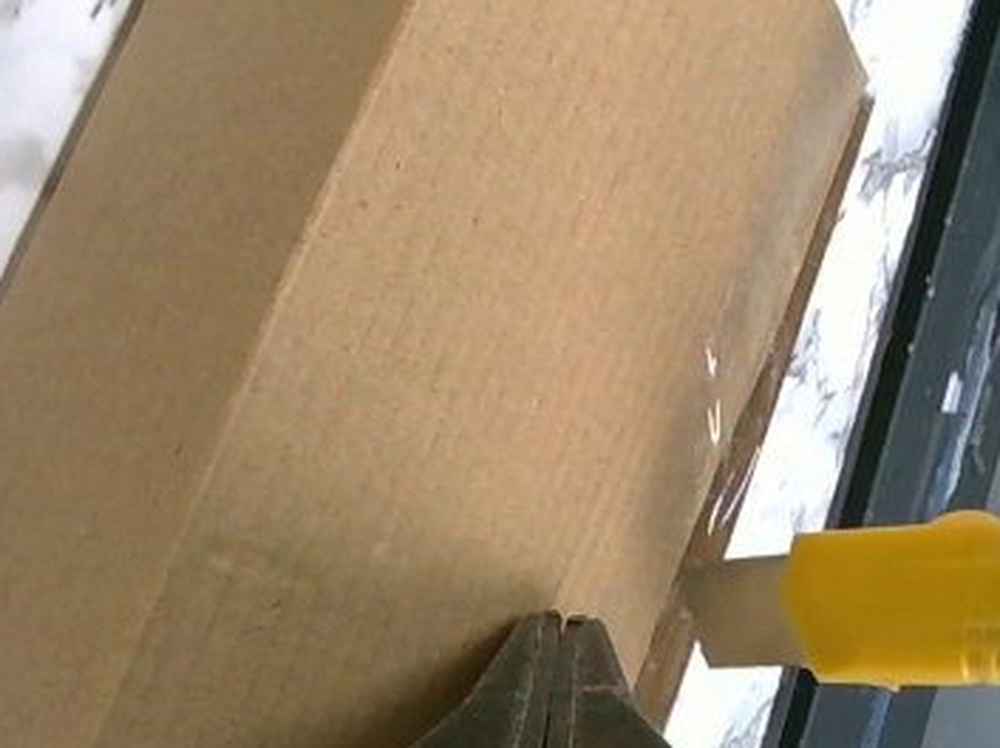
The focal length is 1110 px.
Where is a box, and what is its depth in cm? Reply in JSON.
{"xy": [366, 361], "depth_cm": 11.1}
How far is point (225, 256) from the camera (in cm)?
10.6
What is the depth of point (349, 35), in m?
0.11
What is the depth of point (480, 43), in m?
0.12
